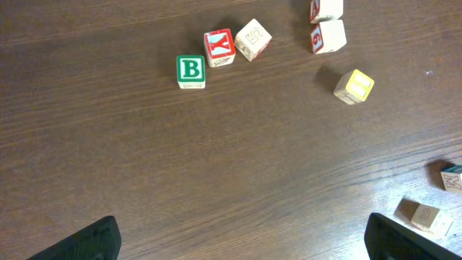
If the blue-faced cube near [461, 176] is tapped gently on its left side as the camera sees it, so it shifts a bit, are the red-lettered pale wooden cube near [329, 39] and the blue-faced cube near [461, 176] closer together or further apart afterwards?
Further apart
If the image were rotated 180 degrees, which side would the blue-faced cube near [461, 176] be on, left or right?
Left
